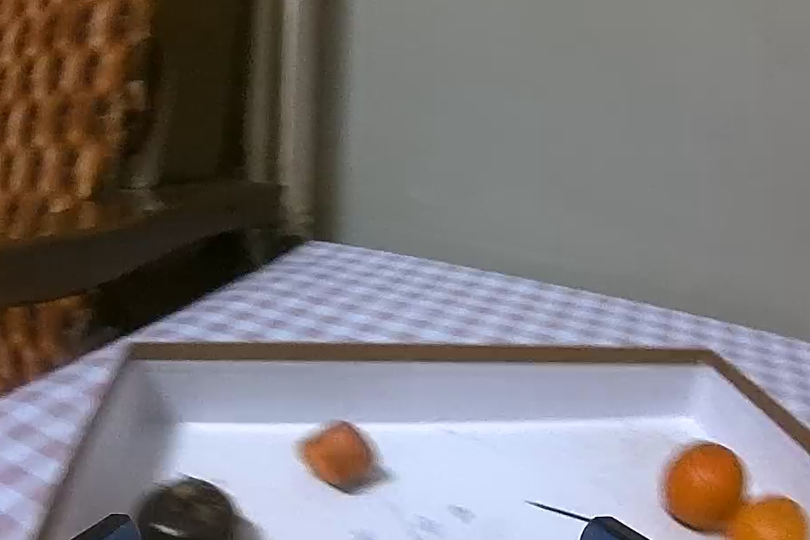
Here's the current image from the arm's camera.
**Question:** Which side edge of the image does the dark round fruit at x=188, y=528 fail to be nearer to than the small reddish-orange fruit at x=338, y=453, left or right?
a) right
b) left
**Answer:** a)

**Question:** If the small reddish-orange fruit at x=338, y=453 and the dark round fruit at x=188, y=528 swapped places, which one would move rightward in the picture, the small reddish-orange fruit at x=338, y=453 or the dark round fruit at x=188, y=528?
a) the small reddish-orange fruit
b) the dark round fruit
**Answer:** b)

